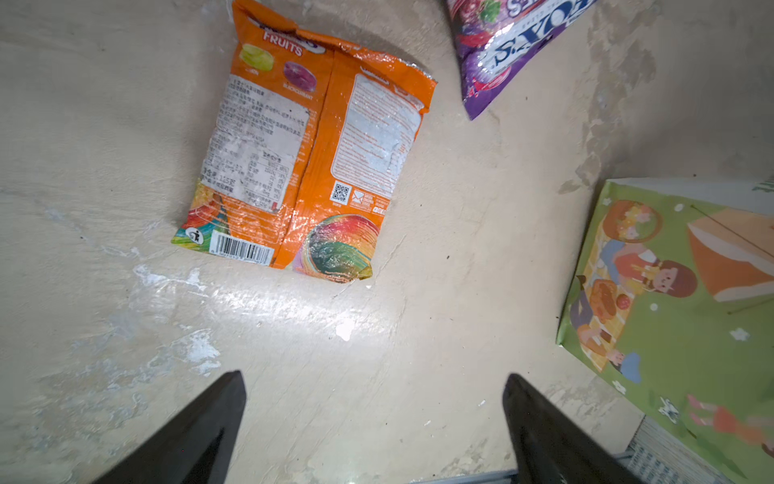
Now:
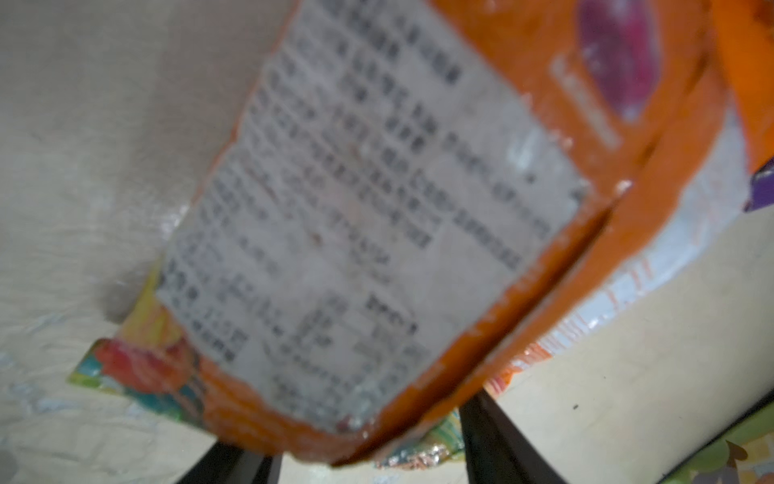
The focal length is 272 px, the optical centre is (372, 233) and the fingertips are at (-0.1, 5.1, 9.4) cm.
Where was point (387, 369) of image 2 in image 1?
[278, 177]
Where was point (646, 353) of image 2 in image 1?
[472, 212]
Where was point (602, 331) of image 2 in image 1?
[432, 200]
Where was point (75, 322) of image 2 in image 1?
[163, 226]
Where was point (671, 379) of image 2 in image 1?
[502, 230]
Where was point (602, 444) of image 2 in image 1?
[486, 288]
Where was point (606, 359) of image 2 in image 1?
[448, 220]
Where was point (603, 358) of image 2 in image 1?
[445, 219]
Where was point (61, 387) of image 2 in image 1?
[158, 266]
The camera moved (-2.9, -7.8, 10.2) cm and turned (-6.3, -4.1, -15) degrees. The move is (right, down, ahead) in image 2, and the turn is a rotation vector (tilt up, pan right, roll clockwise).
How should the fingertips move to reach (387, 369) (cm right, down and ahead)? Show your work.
Same point in image 1: (278, 177)
Lens distortion: small, but non-square pixels can throw off triangulation
Depth ≈ 4.9 cm
Right of the camera ≈ 0.3 cm
Down from the camera ≈ 2.3 cm
From the fingertips = (right, down, depth) − fingertips = (0.3, 2.3, 4.9) − (-0.1, 5.1, 9.4) = (0.4, -2.8, -4.5) cm
Would the fingertips close on that exact spot? no
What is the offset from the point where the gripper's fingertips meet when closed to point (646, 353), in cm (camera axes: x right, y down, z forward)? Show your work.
Same point in image 1: (472, 212)
Lens distortion: small
Corrected for the turn = (472, 212) rotated by (6.3, 4.1, 15) degrees = (502, 211)
Parallax in x = 502 − 646 = -144 px
Pixels from centre = 502 − 372 = 130 px
Depth = (focal length × move right − pixels from centre × move ahead) ÷ parallax = (272 × (-2.9) − 130 × 10.2) ÷ (-144) = (-788.8 − 1326) ÷ (-144) = -2114.8 ÷ (-144) = 14.7 cm
Right of the camera ≈ 15.0 cm
Down from the camera ≈ 6.1 cm
From the fingertips = (right, down, depth) − fingertips = (15.0, 6.1, 14.7) − (-0.1, 5.1, 9.4) = (15.1, 1.0, 5.3) cm
Would the fingertips close on that exact spot? no
